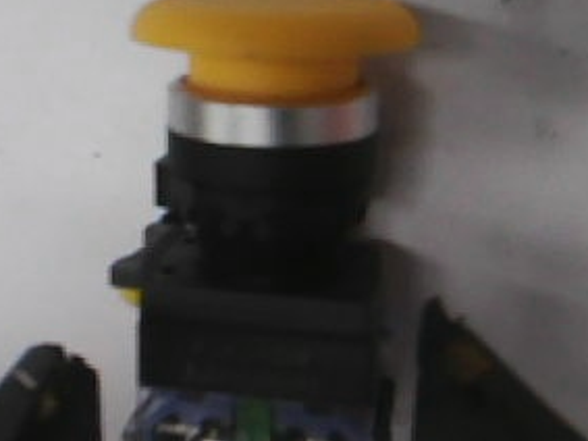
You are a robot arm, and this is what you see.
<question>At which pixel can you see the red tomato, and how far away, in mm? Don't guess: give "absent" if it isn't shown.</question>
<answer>absent</answer>
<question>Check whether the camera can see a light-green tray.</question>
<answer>no</answer>
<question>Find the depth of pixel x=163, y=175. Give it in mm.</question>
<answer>134 millimeters</answer>
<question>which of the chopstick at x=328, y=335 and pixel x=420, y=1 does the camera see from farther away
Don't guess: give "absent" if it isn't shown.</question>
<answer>absent</answer>
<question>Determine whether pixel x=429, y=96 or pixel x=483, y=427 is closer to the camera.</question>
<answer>pixel x=483, y=427</answer>
